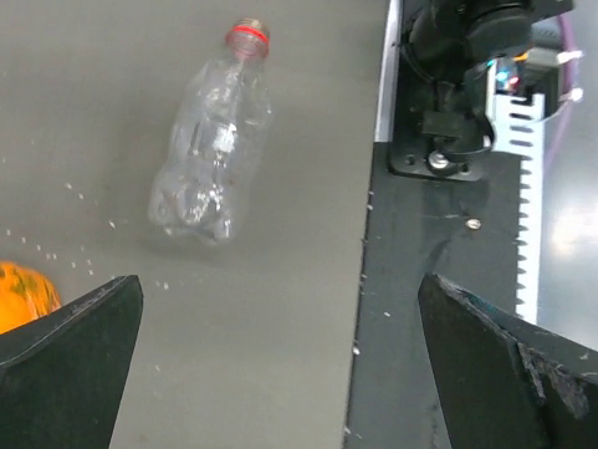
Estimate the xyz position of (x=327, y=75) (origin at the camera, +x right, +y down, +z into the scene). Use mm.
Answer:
(21, -113, 369)

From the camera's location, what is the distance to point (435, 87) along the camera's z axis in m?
0.36

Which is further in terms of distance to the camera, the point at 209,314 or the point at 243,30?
the point at 243,30

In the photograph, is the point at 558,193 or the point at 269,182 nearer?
the point at 269,182

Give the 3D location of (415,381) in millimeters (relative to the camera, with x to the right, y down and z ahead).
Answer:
(81, 108, 339)

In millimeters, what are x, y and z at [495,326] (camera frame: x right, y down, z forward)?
(41, 21, 103)

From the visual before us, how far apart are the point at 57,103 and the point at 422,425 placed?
34.2cm

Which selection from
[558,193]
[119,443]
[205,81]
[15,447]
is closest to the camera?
[15,447]

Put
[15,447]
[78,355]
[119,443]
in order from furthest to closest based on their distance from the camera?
[119,443]
[78,355]
[15,447]

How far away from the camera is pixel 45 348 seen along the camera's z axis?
90 mm

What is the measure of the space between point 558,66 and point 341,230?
21.9cm

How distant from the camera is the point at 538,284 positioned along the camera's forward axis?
36.2 cm

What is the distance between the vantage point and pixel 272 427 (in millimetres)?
326

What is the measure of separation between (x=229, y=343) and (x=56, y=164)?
175 mm

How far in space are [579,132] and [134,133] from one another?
13.33 inches

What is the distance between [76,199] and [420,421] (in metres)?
0.28

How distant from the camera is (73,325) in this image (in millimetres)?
102

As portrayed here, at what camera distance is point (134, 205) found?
0.34m

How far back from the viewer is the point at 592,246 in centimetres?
37.2

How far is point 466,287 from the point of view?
0.35m

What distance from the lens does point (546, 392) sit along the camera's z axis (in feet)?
0.26

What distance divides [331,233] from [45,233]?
20.0 centimetres

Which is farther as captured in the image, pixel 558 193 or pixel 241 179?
pixel 558 193
